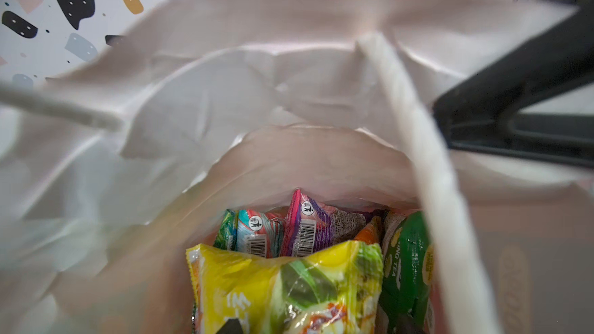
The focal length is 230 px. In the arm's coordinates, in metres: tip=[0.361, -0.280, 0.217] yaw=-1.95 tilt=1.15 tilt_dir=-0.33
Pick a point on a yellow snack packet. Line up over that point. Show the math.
Yellow snack packet: pixel (281, 297)
Spot straight below the gripper: (321, 328)
Gap right in the picture ≈ -0.012 m
Gap up in the picture ≈ 0.006 m
Picture right, in the arm's axes = (cos(yaw), sin(yaw)) = (cos(-1.95), sin(-1.95)) = (-0.370, -0.929)
Picture up, in the arm's axes = (-sin(yaw), cos(yaw)) = (0.929, -0.370)
Move = gap right * picture right + gap up * picture up = -0.012 * (-0.370, -0.929) + 0.006 * (0.929, -0.370) = (0.010, 0.009) m
New position = tip + move = (0.361, -0.280) + (0.010, 0.009) = (0.371, -0.271) m
Length of the move = sqrt(0.010^2 + 0.009^2) = 0.013 m
Lined up already (within 0.02 m)? 0.013 < 0.02, so yes
